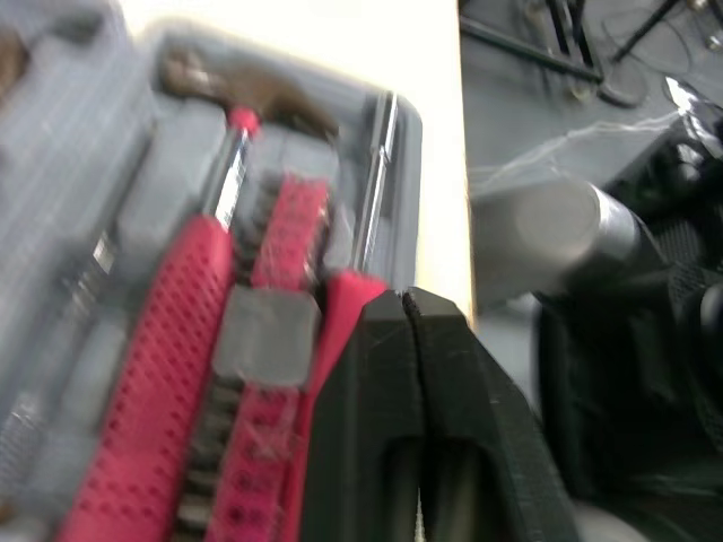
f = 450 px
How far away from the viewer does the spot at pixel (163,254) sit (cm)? Approximately 14.3 centimeters.
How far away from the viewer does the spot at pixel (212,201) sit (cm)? Approximately 15.6 centimeters.
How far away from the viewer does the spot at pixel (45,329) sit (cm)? Approximately 12.3 centimeters.
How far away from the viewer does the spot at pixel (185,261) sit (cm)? Approximately 13.8 centimeters.
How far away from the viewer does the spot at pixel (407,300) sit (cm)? Approximately 9.0 centimeters.
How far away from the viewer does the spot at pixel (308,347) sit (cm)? Approximately 13.9 centimeters.
